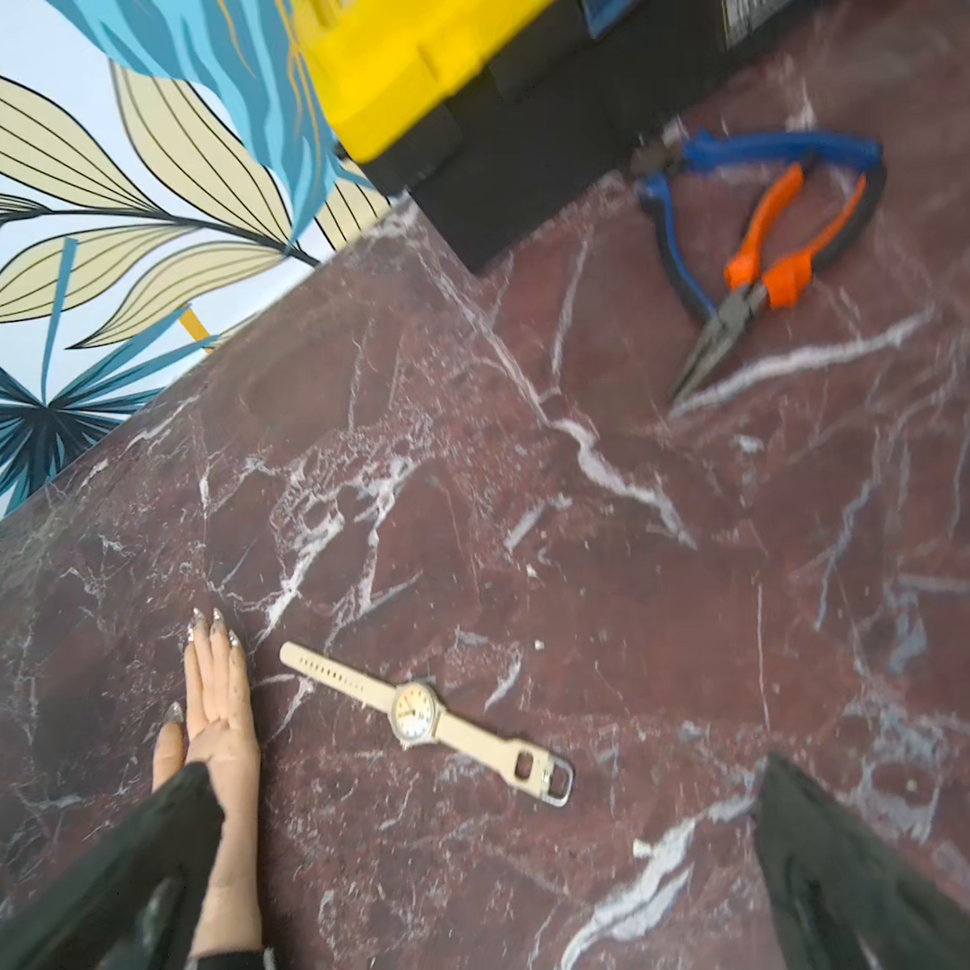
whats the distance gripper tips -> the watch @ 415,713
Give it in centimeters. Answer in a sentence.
Distance from the claw tips to the watch @ 415,713 is estimated at 25.1cm.
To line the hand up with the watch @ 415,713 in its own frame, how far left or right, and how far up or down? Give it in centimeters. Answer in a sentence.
To line the gripper up with the watch @ 415,713 in its own frame, it should move 4.3cm to the left and 17.8cm down.
